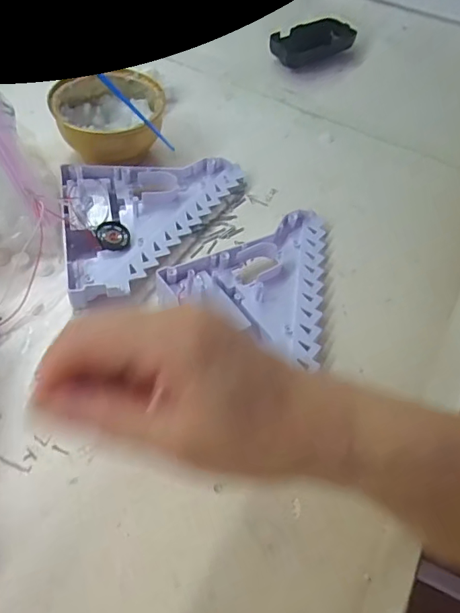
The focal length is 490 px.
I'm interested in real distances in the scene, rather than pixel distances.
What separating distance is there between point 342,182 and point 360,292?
132mm

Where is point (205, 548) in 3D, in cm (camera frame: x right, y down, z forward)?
(-1.4, 13.5, 27.4)

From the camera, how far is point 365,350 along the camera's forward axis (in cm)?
36.4

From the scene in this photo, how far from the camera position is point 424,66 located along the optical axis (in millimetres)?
613

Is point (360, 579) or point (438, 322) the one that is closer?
point (360, 579)

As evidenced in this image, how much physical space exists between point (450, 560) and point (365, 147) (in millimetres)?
387

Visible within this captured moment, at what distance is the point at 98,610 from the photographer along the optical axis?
10.15 inches

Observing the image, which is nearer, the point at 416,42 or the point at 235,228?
the point at 235,228

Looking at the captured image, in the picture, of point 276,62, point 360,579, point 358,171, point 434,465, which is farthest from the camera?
point 276,62

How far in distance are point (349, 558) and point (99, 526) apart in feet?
0.47

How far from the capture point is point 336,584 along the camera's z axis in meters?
0.27

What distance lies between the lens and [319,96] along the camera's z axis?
55.9cm

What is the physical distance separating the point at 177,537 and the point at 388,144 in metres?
0.43

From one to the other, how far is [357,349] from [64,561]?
0.23m

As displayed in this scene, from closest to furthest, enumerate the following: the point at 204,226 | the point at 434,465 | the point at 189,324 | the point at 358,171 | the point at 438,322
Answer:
1. the point at 189,324
2. the point at 434,465
3. the point at 438,322
4. the point at 204,226
5. the point at 358,171

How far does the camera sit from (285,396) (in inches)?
7.44

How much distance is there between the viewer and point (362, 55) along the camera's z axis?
0.61 m

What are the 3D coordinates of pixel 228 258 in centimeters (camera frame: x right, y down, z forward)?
(-0.1, -3.7, 37.8)

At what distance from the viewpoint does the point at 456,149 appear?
0.52m

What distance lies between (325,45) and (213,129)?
0.22m

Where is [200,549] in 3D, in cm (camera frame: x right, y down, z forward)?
(-1.7, 13.5, 27.4)

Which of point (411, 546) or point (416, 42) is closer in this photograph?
point (411, 546)

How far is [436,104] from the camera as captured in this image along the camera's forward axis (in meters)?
0.57
